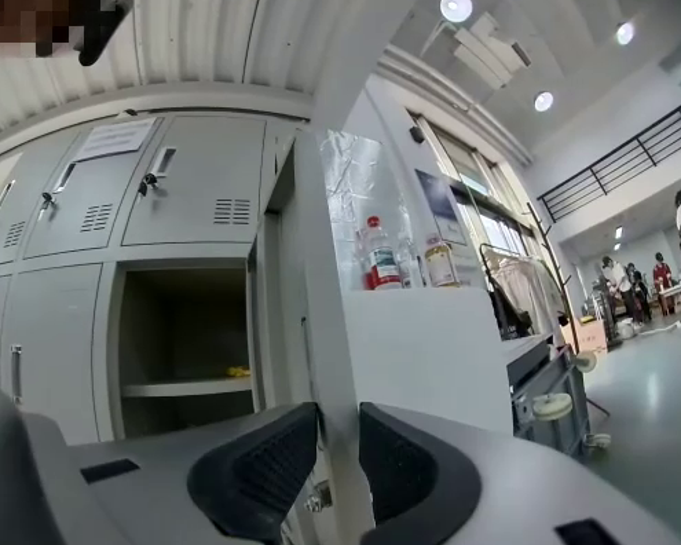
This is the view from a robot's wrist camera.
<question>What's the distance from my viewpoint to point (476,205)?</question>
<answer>Approximately 2.630 meters.</answer>
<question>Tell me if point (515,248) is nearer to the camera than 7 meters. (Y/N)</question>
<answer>Y.</answer>
